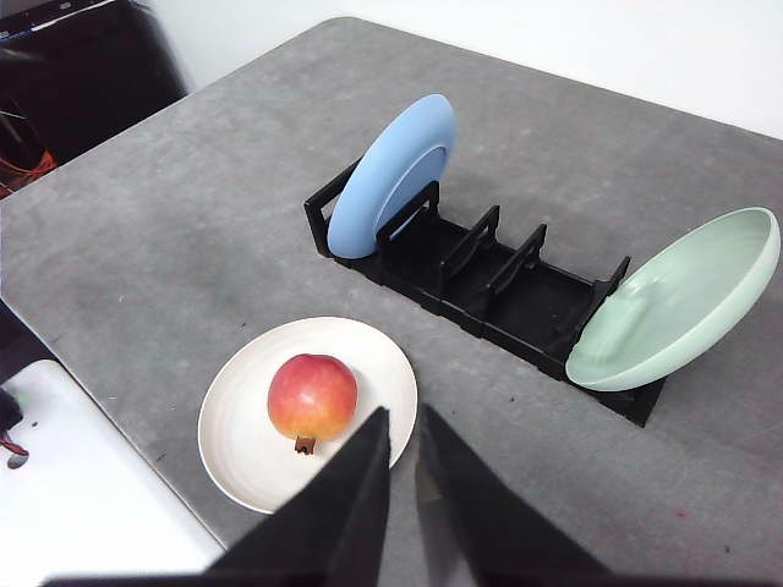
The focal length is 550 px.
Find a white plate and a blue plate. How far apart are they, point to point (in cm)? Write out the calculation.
White plate: at (253, 464), depth: about 49.0 cm
Blue plate: at (406, 158), depth: about 51.0 cm
Gap across the image: about 30.7 cm
Depth gap = 51.0 - 49.0 = 2.0 cm
Distance = sqrt(gap across the image^2 + depth gap^2) = sqrt(30.7^2 + 2.0^2) = 30.8 cm
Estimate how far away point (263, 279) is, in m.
0.646
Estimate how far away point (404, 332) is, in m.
0.577
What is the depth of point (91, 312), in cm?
63.9
